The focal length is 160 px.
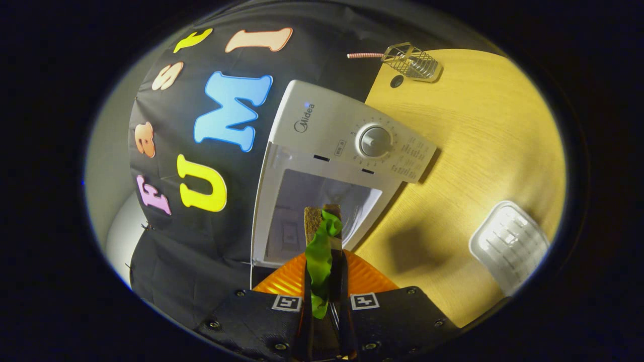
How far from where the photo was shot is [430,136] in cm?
25.6

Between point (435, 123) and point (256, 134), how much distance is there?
0.599 metres

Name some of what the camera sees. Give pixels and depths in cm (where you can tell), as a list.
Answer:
- wooden bench [477,151]
- round dial [375,141]: 18.0 cm
- white microwave [322,151]: 18.0 cm
- clear plastic tray [509,244]
- ribbed orange plate [282,281]: 8.2 cm
- sandwich [322,236]: 11.7 cm

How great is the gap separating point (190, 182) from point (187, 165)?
0.348 ft

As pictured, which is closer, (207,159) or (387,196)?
(387,196)

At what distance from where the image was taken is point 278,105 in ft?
1.724

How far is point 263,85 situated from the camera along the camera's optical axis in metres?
0.464

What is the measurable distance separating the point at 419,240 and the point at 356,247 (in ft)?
0.645

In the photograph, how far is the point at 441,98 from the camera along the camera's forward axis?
22.3 cm

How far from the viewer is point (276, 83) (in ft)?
1.542

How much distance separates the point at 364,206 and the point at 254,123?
1.750 feet

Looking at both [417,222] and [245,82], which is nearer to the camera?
[417,222]

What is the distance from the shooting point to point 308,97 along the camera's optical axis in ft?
0.462

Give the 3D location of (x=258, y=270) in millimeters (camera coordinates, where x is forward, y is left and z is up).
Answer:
(294, 148, -208)

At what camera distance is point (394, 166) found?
21.1cm

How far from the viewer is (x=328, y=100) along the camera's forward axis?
146 mm

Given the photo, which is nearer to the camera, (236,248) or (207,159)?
(207,159)

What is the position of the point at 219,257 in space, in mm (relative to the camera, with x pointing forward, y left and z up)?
(860, 741, -554)
